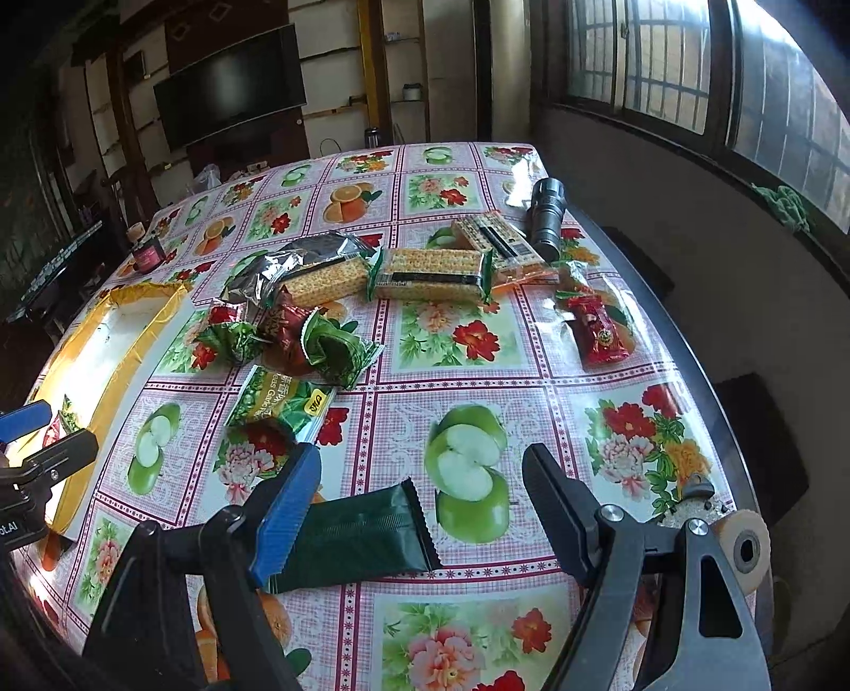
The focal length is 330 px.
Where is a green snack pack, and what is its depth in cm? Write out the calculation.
Location: (340, 356)
Endpoints: (301, 330), (365, 369)
Span in the image = sqrt((365 - 301)^2 + (369 - 330)^2) = 75 px
True span: about 5.3 cm
Depth = focal length * true span / span in the image = 330 * 5.3 / 75 = 23.3 cm
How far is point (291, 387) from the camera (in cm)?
20.7
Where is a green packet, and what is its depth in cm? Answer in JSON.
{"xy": [370, 536], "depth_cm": 14.7}
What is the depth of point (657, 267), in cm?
84.9
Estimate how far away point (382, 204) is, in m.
0.393
